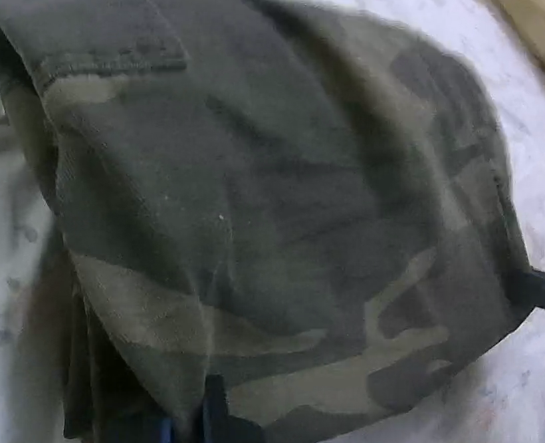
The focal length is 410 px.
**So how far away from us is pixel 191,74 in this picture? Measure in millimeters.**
Roughly 130 mm

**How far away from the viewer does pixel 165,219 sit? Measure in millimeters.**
Roughly 109 mm

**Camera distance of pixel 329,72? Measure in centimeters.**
Roughly 17.2 cm

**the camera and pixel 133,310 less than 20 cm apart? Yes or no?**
Yes

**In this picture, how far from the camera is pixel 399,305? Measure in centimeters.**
Roughly 17.4 cm

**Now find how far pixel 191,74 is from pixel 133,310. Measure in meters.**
Roughly 0.079 m

